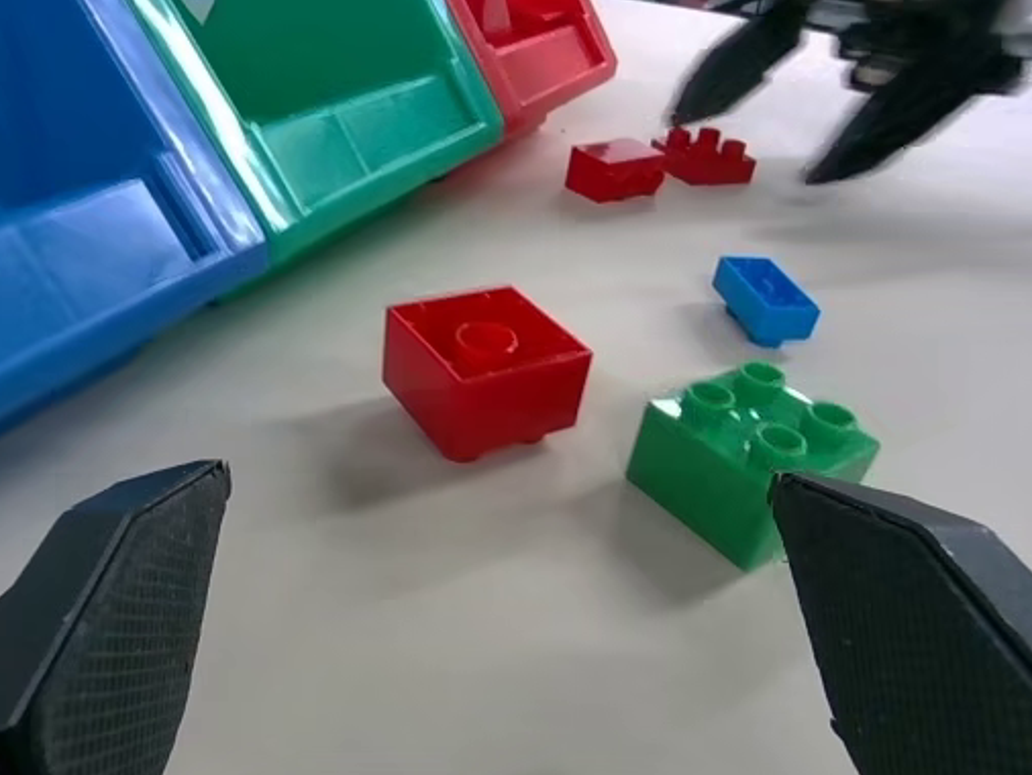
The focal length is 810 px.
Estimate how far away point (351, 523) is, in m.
0.152
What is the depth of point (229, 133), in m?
0.171
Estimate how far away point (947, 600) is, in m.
0.069
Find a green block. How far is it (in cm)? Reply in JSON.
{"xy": [712, 445], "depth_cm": 15.1}
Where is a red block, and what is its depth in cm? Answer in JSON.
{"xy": [490, 378], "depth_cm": 15.6}
